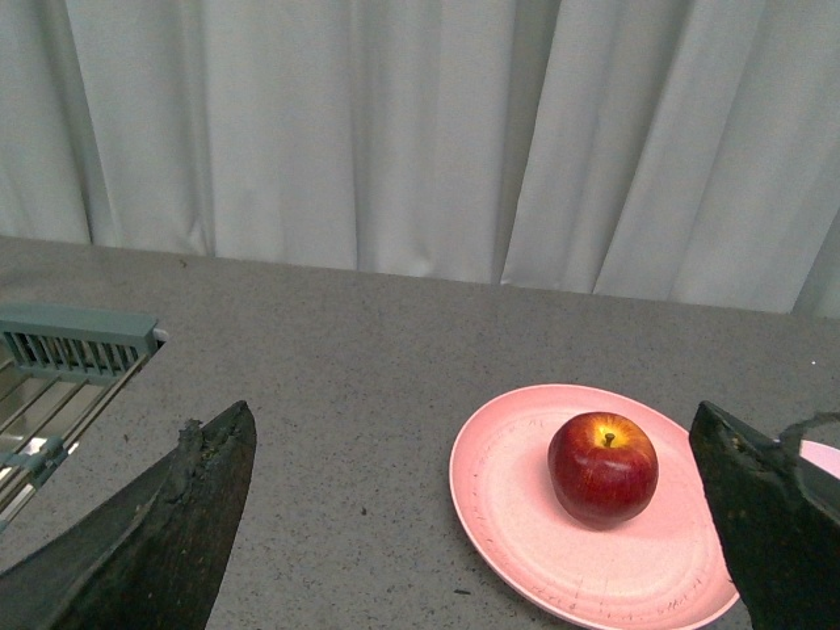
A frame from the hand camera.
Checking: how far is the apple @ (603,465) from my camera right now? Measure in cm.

Approx. 36.6cm

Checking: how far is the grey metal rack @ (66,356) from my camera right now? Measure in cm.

Approx. 61.7cm

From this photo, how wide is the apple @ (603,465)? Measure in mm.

Approx. 78mm

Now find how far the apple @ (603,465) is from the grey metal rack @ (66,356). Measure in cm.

Approx. 60.6cm

